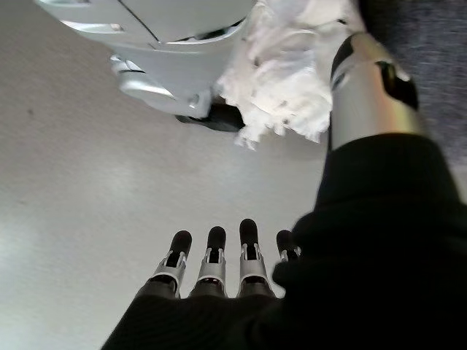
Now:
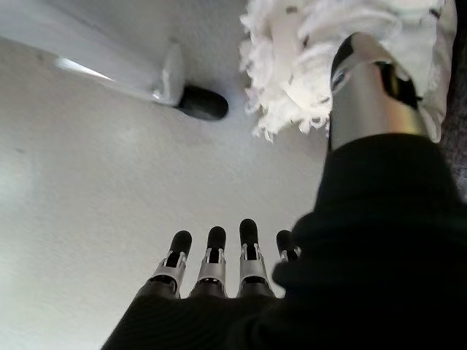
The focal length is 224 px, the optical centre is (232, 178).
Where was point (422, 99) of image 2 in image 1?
hidden
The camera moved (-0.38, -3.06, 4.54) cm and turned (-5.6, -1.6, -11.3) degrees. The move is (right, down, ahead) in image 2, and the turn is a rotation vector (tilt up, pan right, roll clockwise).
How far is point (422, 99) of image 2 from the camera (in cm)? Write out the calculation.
Match in image 1: hidden, so can't triangulate
Depth by eye ≈ 21.2 cm
